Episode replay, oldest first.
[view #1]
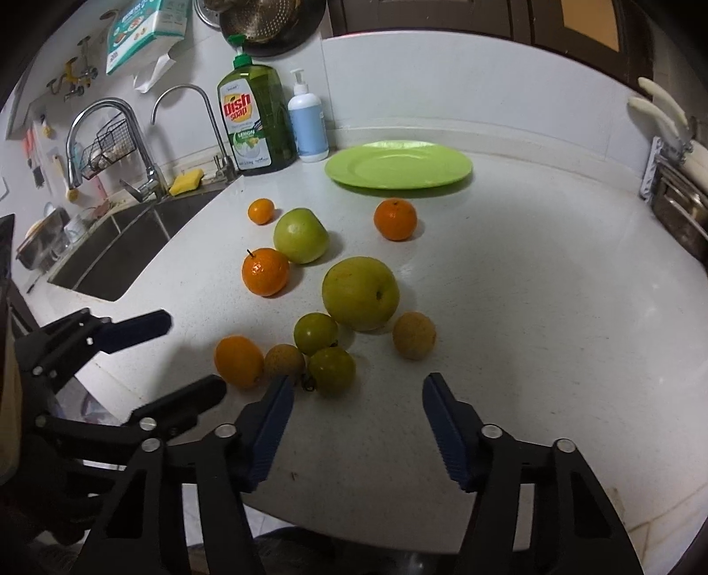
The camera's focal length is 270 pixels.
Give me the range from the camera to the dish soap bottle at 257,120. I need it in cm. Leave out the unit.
37.3
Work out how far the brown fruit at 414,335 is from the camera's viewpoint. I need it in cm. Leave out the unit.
16.0
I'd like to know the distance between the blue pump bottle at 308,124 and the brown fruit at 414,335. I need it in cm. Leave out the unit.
42.9
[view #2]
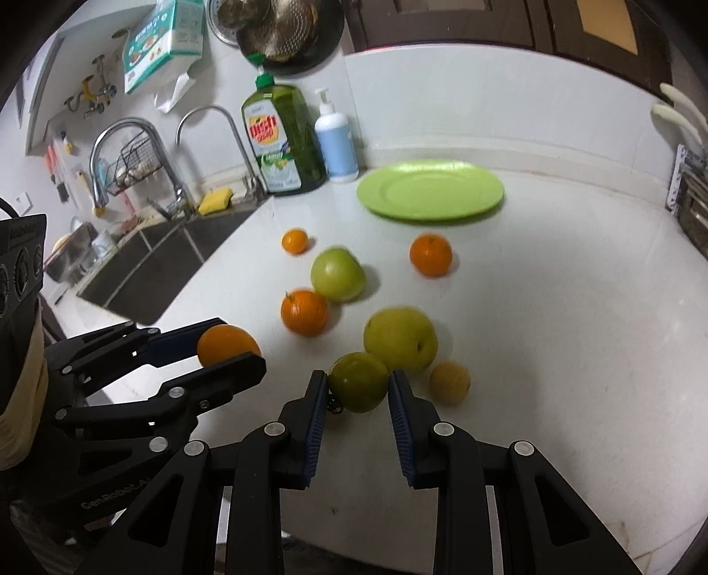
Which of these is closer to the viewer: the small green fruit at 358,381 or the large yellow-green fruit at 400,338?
small green fruit
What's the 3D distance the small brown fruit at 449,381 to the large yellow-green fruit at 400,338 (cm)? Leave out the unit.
4.2
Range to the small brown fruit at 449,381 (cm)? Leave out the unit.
16.1
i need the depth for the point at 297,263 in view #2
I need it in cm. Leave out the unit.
32.3
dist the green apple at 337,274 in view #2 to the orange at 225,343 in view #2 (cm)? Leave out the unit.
12.4
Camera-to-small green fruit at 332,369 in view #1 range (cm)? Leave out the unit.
15.0
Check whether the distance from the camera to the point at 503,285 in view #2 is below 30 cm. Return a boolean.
true
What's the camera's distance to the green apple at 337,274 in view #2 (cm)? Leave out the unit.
23.1
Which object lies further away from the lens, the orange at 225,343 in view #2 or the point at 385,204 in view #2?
point at 385,204 in view #2
